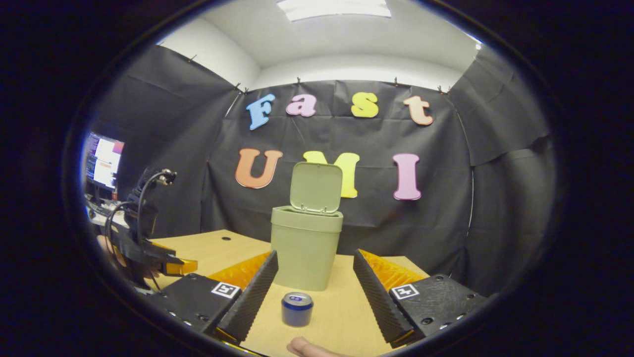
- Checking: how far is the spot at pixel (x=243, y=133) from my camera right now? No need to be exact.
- Depth: 106 centimeters.
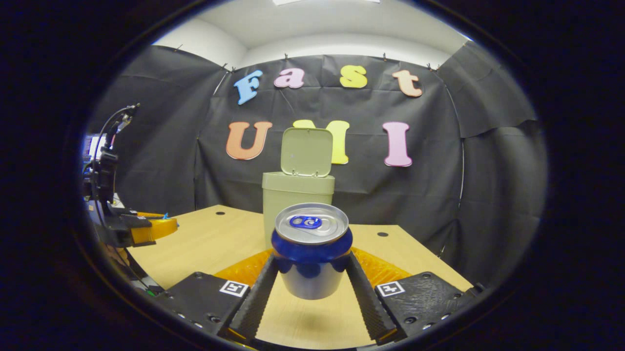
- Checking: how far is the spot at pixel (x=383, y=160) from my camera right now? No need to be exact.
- Depth: 81 centimeters.
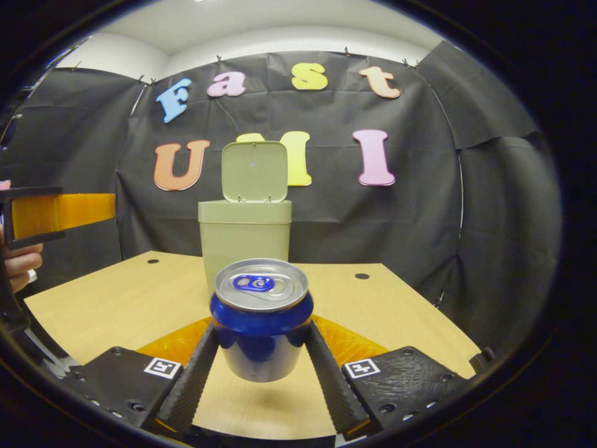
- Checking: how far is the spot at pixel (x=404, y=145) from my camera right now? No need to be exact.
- Depth: 77 centimeters.
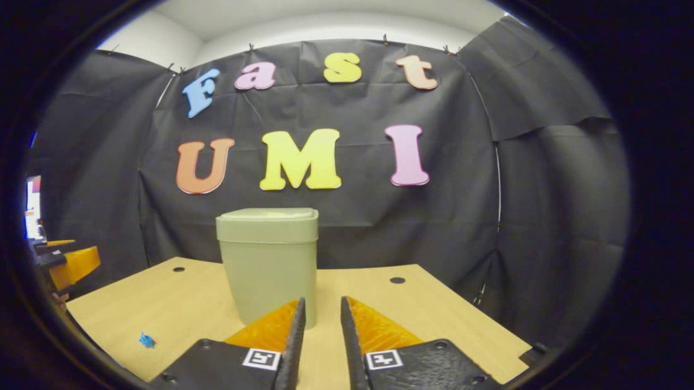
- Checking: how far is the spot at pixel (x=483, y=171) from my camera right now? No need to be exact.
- Depth: 81 centimeters.
